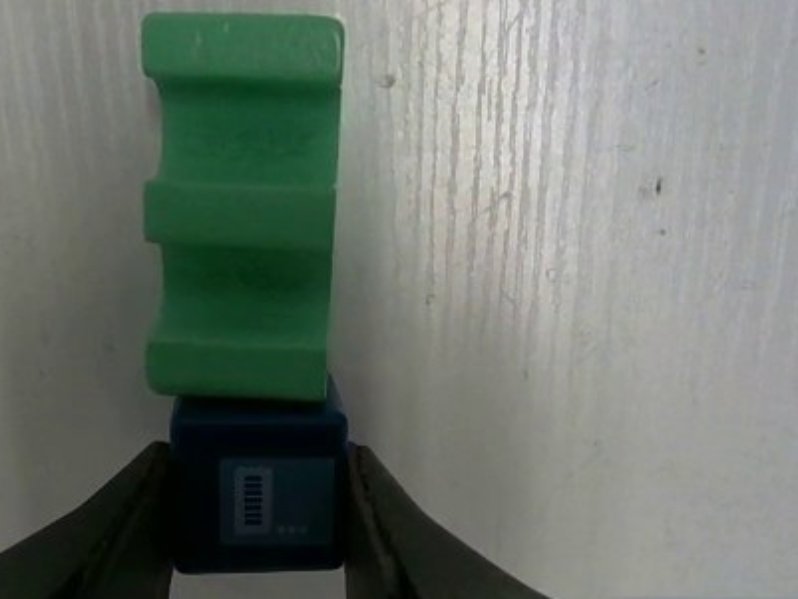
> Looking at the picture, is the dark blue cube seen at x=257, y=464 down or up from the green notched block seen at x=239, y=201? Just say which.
down
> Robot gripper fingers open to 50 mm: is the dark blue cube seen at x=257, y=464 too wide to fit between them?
No
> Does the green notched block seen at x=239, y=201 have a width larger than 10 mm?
Yes
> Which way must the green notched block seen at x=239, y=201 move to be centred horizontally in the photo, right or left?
right
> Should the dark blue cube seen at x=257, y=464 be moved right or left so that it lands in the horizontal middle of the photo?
right
